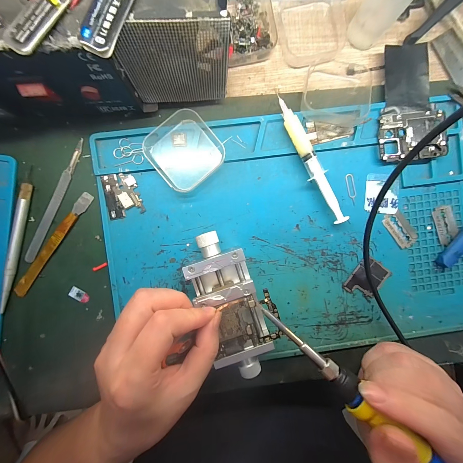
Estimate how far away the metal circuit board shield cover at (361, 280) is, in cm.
22.5
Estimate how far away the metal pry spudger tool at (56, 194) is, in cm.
21.3
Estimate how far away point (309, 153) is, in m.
0.206
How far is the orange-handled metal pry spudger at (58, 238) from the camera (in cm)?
21.2
